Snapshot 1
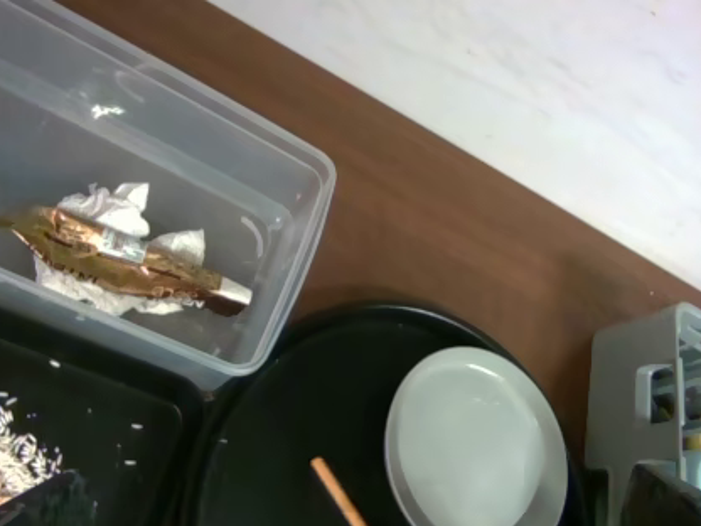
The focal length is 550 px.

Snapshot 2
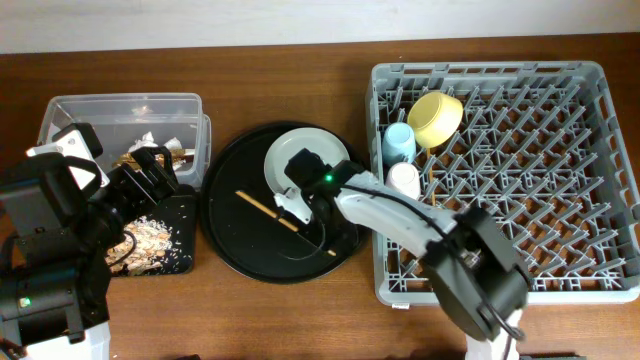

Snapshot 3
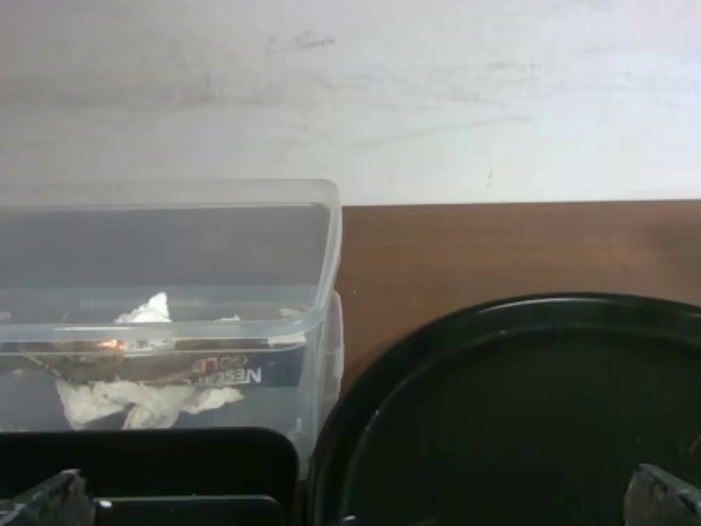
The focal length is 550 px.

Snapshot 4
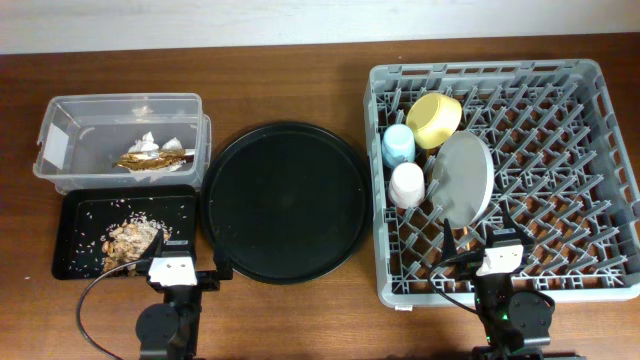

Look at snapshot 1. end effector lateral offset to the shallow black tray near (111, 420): 0.175 metres left
